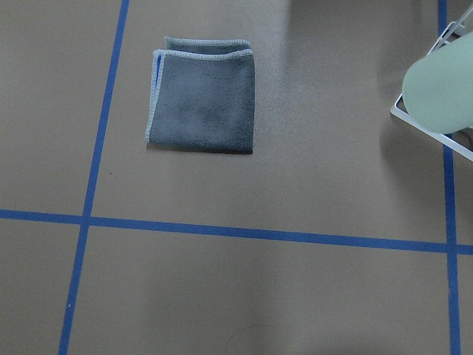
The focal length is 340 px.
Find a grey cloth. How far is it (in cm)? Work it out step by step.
Pixel: (202, 79)
Endpoints: (198, 150), (203, 40)
Apparent size = √((203 − 198)² + (150 − 40)²) = 110 px
Real size ≈ 13.7 cm
Distance from the camera = focal length × real size / apparent size = 340 × 13.7 / 110 = 42.3 cm
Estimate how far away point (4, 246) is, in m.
0.392
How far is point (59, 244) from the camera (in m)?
0.388
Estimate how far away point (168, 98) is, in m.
0.402
